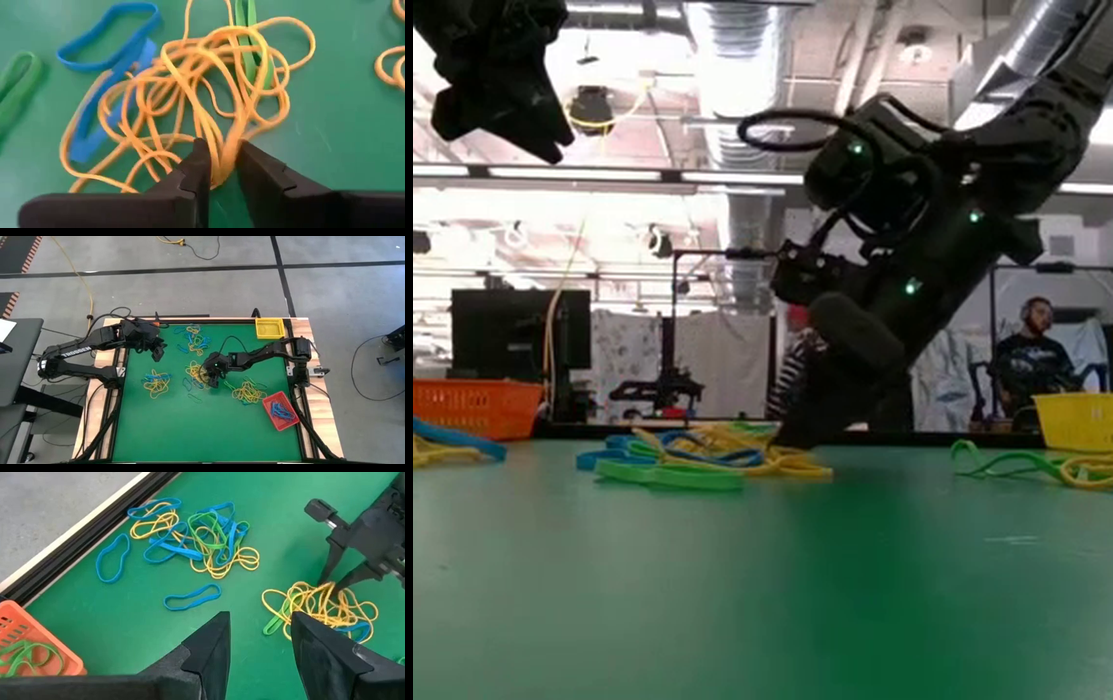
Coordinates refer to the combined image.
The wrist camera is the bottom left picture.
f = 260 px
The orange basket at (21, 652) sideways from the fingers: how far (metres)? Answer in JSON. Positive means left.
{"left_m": 0.253}
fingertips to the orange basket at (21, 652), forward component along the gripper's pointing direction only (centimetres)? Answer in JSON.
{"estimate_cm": 14.2}
